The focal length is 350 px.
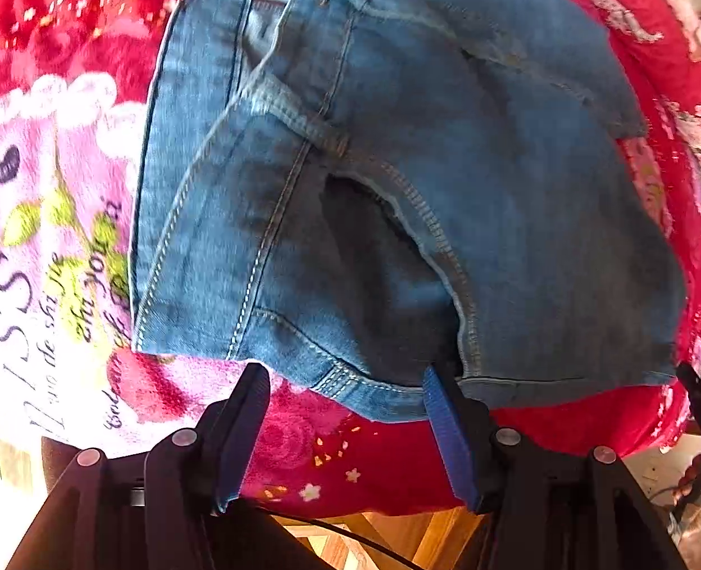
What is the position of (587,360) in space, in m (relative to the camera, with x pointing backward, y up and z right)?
(-0.194, -0.052, 0.164)

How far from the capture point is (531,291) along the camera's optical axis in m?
0.182

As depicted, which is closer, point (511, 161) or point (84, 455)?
point (84, 455)

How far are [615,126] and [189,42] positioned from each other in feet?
1.358

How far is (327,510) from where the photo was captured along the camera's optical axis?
0.536 ft

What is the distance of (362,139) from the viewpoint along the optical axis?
0.492 ft

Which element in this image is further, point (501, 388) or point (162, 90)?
point (501, 388)

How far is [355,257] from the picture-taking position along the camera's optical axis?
14.5 centimetres

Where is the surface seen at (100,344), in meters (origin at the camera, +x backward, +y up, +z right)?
(-0.117, -0.026, -0.105)

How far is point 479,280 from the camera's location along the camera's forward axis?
16.9 centimetres

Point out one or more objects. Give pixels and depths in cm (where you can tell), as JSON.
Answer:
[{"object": "pants", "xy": [392, 182], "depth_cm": 15.2}, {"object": "red floral blanket", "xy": [55, 25]}]

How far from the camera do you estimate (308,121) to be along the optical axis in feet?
0.446

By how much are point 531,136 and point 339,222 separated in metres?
0.168

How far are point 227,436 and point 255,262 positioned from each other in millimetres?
60

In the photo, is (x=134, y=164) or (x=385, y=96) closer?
(x=134, y=164)

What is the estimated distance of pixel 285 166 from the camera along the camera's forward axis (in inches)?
5.05

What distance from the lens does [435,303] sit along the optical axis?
16.1 centimetres

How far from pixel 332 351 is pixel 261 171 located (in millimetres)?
73
